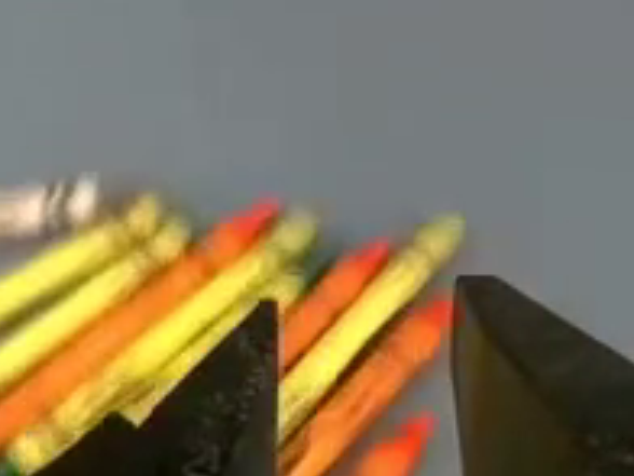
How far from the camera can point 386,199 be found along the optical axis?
0.808 ft

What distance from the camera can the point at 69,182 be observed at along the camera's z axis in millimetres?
246

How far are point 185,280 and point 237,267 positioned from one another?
0.038 ft

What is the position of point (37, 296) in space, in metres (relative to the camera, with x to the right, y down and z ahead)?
(-0.062, 0.013, 0.228)

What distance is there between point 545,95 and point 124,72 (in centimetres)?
10.5

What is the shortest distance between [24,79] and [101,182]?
0.126 ft

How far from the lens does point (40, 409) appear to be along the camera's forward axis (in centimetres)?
21.4

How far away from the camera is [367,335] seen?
0.730ft

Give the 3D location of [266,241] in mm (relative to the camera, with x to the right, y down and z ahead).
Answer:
(-12, 0, 235)

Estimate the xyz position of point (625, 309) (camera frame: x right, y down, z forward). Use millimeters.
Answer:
(66, 15, 234)

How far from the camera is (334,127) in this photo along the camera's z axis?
256 millimetres

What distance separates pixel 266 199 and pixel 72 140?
50mm

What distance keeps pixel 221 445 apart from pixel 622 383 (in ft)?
0.10

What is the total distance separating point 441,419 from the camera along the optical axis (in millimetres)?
220

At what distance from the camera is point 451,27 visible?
27.1cm

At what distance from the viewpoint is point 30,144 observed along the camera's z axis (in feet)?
0.82

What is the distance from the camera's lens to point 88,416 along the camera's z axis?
0.699 feet
